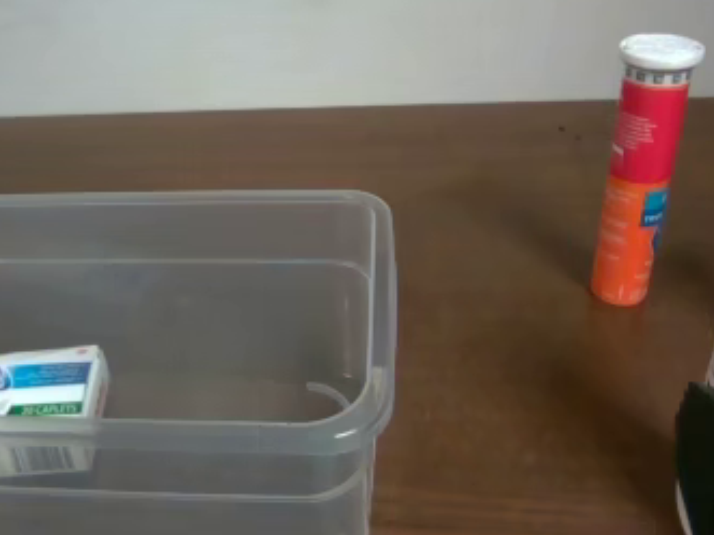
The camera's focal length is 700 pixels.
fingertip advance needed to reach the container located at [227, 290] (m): 0.20
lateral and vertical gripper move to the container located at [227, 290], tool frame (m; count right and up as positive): -0.03, -0.11
